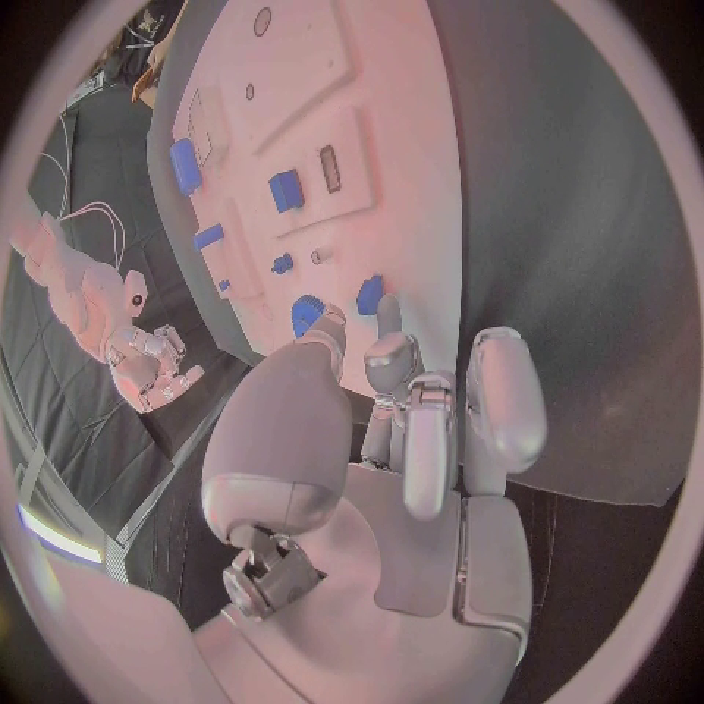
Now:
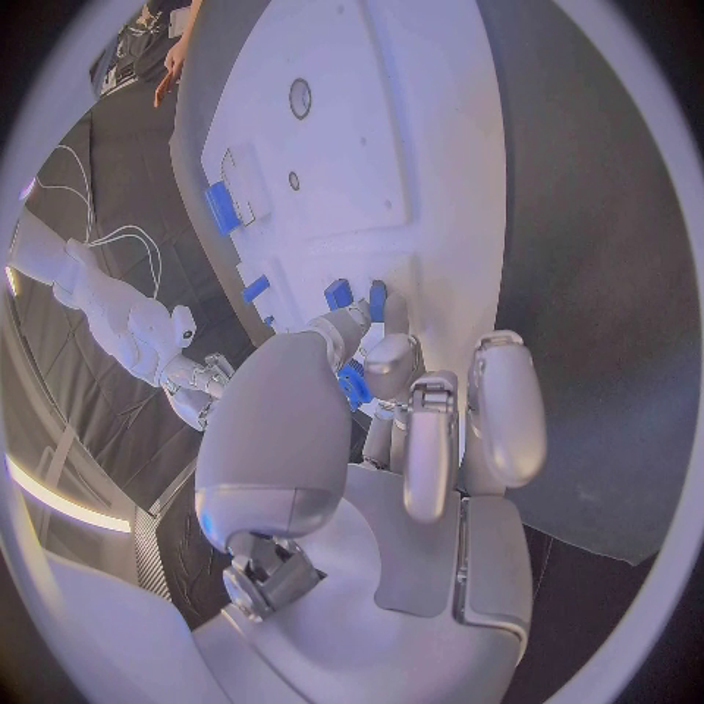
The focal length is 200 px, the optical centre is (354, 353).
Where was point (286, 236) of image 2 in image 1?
[240, 164]
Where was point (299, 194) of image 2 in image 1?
[253, 102]
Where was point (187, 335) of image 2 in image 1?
[136, 300]
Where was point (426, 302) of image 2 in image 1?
[377, 159]
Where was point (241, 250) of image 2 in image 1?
[200, 211]
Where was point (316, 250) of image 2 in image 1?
[266, 161]
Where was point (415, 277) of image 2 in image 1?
[363, 131]
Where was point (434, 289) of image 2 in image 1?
[384, 138]
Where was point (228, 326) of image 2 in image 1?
[195, 338]
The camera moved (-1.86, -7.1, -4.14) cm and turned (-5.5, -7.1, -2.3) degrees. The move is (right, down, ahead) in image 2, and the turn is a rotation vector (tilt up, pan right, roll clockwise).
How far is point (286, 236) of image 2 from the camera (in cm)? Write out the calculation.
Match in image 1: (240, 164)
Lens distortion: too large to triangulate
Estimated depth ≈ 18.2 cm
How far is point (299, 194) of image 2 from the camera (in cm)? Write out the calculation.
Match in image 1: (253, 102)
Lens distortion: too large to triangulate
Estimated depth ≈ 13.2 cm
